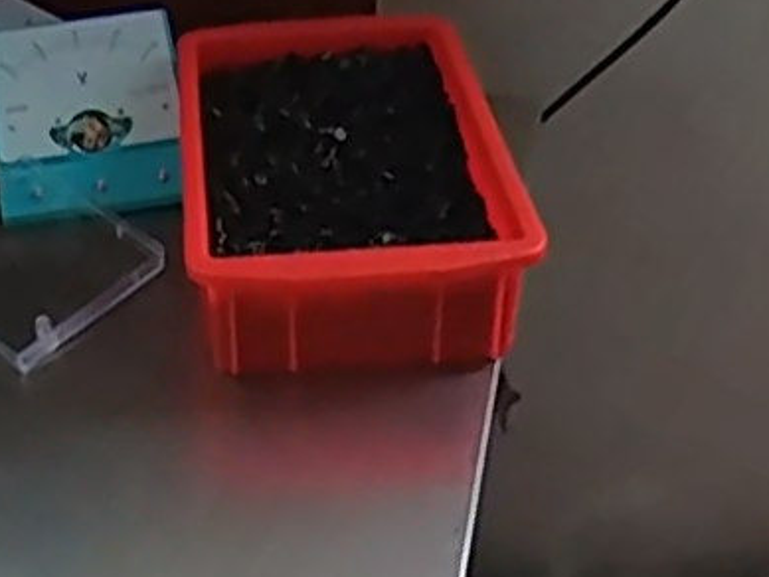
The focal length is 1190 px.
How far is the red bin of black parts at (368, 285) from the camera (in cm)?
53.7
